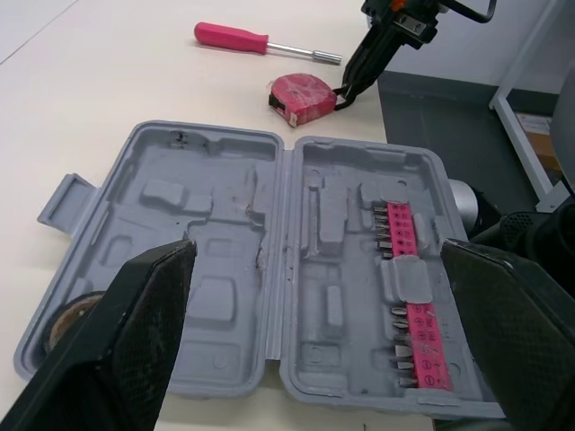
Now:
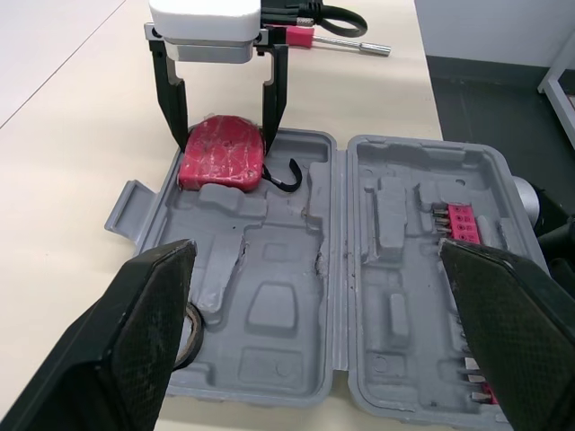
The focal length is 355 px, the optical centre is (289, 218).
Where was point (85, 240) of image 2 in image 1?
[19, 234]
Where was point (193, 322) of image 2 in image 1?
hidden
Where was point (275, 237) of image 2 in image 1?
[218, 233]
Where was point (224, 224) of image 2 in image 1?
[167, 219]
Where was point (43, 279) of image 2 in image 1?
out of view
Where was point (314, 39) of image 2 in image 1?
[268, 46]
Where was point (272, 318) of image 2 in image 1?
[210, 311]
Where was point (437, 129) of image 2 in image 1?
[383, 134]
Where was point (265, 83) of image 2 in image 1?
moved
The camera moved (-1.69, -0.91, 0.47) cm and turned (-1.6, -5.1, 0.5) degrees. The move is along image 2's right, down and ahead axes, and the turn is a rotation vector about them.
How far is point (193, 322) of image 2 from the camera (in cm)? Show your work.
Match in image 1: hidden, so can't triangulate
Depth ≈ 19.4 cm
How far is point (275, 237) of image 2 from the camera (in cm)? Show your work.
Match in image 1: (218, 233)
Lens distortion: small
Corrected for the turn = (218, 233) rotated by (1.6, 5.1, -0.5) degrees = (251, 223)
Disparity in x = 251 - 275 = -24 px
Pixels from centre = 251 - 289 = -38 px
Depth = (focal length * move right - pixels from centre * move ahead) / disparity = (355 * (-1.69) - (-38) * 0.47) / (-24) = (-599.95 - (-17.86)) / (-24) = -582.09 / (-24) = 24.3 cm
